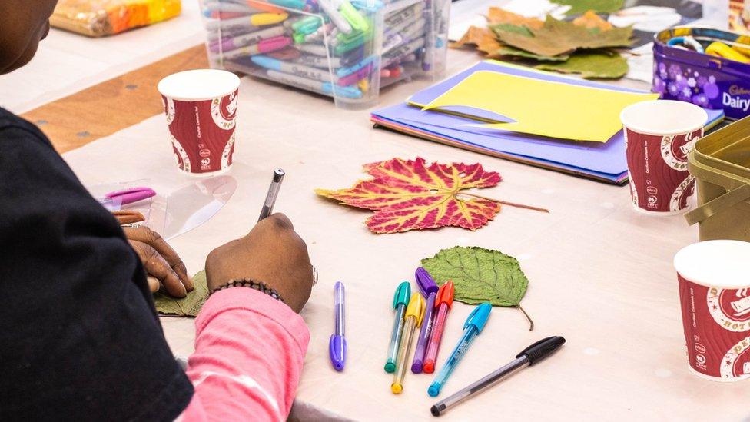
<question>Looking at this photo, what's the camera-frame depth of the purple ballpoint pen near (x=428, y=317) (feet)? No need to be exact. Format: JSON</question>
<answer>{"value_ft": 4}</answer>
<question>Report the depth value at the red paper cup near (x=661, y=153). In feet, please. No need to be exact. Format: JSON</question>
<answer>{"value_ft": 4}</answer>
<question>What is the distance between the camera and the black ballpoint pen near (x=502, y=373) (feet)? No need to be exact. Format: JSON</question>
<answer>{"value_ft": 3}</answer>
